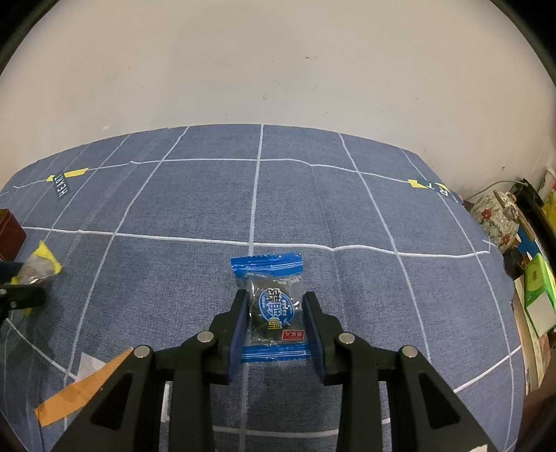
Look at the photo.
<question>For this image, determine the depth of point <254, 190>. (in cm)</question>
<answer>19.9 centimetres.</answer>
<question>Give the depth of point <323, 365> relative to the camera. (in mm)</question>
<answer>66 millimetres.</answer>
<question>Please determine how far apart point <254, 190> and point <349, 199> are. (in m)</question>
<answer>0.094 metres.</answer>
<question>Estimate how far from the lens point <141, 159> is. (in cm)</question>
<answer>23.6 centimetres.</answer>
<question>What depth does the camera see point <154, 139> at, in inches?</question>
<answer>10.9 inches.</answer>
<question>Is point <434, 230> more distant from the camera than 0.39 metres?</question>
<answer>No.</answer>
